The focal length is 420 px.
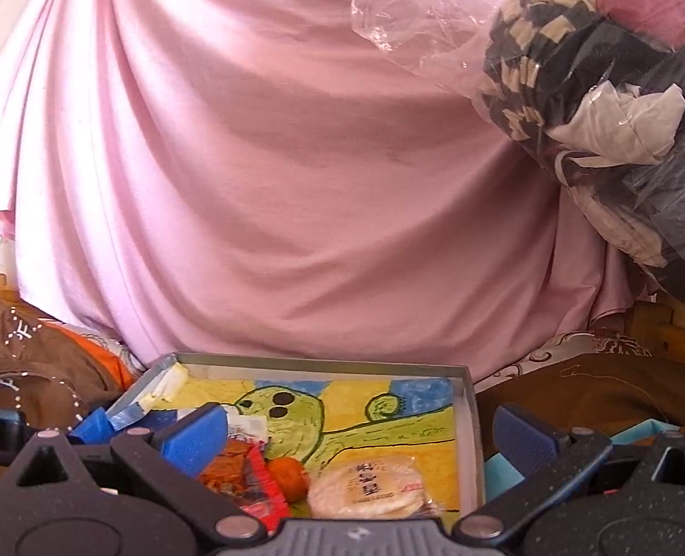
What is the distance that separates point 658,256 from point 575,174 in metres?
0.108

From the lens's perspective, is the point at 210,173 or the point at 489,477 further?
the point at 210,173

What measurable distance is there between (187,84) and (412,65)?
11.71 inches

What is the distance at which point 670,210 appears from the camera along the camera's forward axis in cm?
24.0

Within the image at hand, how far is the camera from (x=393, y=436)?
1.179 ft

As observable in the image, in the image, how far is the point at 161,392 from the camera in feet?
1.410

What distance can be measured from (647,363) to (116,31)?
0.822 meters

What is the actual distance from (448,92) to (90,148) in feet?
1.575

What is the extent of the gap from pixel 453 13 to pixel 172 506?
449 millimetres

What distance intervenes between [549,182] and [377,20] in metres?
0.296

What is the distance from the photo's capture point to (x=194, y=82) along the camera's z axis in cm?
49.3

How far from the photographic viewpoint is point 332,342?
45.4 cm

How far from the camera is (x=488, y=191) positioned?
0.469 m

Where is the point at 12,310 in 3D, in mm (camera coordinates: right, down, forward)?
(-406, 30, 390)

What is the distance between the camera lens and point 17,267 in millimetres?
473

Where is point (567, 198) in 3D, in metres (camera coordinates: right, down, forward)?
(0.286, -0.107, 0.472)

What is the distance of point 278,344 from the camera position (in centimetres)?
46.1

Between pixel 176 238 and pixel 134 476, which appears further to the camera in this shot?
pixel 176 238

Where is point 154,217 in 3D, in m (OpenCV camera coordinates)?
(-0.240, -0.080, 0.493)

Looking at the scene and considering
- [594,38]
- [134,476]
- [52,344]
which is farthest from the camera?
[52,344]

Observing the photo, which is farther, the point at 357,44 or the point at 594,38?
the point at 357,44

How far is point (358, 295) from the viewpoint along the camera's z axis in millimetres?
467

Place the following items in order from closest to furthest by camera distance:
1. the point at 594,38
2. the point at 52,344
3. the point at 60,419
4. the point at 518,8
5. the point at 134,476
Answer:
the point at 134,476 < the point at 594,38 < the point at 518,8 < the point at 60,419 < the point at 52,344
